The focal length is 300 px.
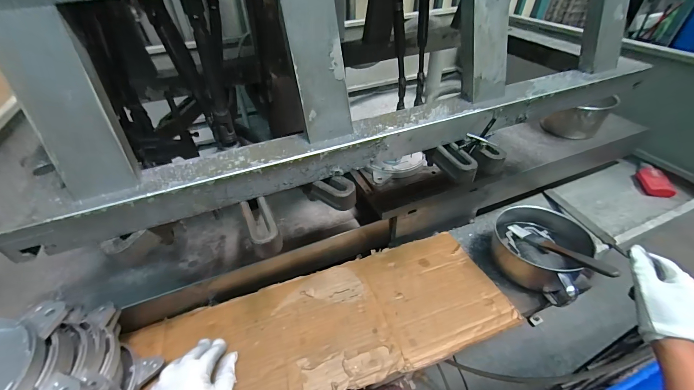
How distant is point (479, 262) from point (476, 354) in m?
0.834

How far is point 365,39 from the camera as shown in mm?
644

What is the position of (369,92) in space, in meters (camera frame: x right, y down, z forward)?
(0.097, -0.450, 1.309)

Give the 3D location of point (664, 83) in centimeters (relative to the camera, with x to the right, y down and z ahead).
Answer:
(91.3, -32.2, 86.5)

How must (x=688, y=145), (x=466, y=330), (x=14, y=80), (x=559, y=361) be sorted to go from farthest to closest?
(x=559, y=361)
(x=688, y=145)
(x=466, y=330)
(x=14, y=80)

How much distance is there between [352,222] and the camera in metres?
0.581

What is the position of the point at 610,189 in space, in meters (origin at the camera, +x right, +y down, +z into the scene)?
(0.695, -0.015, 0.793)

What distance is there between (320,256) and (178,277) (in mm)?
257

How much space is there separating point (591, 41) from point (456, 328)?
0.487 m

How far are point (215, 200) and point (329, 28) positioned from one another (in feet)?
0.717

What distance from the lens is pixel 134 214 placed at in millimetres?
297

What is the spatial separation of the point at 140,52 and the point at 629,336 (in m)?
0.917

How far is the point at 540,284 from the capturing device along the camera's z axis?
1.626 feet

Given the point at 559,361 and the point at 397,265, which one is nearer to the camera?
the point at 397,265

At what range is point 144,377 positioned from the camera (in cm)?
40.5

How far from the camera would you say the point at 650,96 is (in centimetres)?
93.1

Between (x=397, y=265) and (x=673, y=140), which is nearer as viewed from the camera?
(x=397, y=265)

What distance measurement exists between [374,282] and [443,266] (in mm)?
135

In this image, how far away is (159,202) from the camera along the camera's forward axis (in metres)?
0.301

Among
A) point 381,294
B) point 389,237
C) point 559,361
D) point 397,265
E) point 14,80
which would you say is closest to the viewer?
point 14,80

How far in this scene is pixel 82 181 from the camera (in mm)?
281

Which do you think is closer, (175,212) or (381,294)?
(175,212)

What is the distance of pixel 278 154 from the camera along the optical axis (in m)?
0.334
